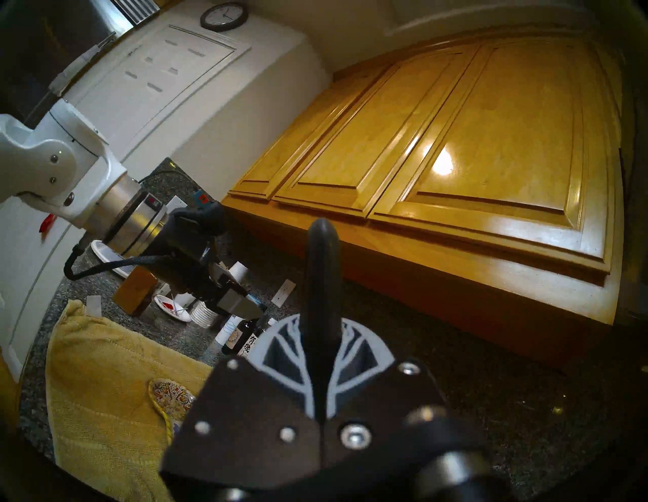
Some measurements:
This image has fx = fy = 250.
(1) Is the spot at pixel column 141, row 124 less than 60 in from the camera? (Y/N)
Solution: Y
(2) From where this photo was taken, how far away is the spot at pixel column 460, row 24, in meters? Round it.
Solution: About 0.82 m.
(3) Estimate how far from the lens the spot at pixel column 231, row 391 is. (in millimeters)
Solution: Roughly 67 mm from the viewpoint.
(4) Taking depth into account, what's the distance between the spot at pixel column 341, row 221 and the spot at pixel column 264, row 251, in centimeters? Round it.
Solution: Somewhere around 72 cm.
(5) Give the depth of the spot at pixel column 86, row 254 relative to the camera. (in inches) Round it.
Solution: Its depth is about 27 in.
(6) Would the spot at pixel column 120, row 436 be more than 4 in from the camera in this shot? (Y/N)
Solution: Y
